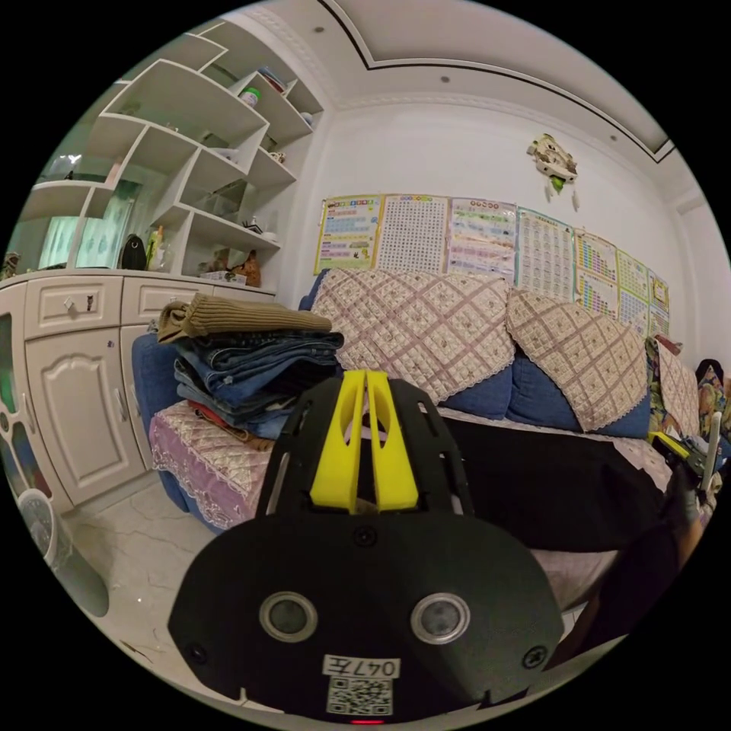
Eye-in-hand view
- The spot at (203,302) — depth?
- Maybe 40.0 centimeters.
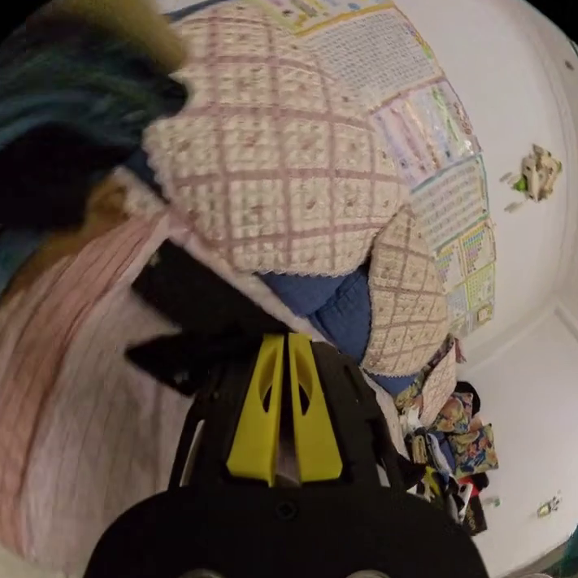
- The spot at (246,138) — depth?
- Maybe 76.6 centimeters.
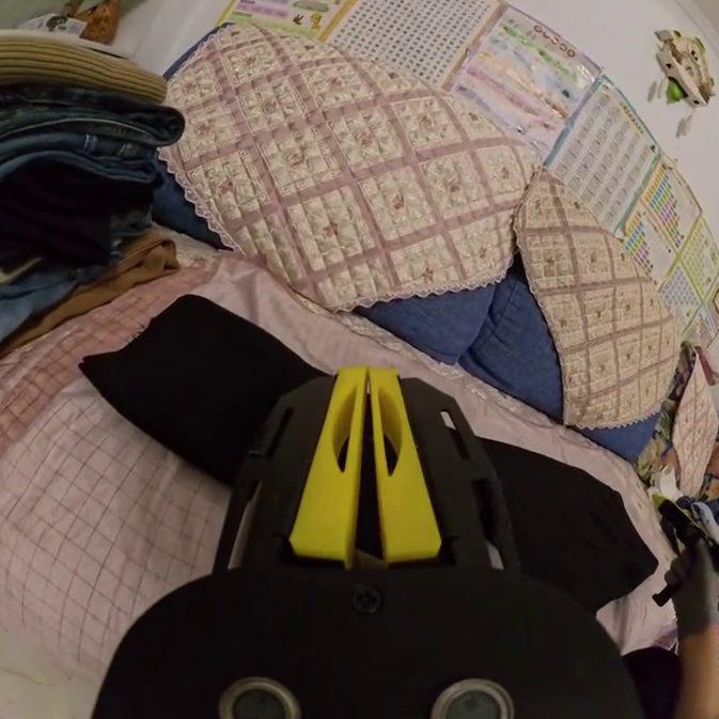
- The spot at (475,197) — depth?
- Maybe 93.8 centimeters.
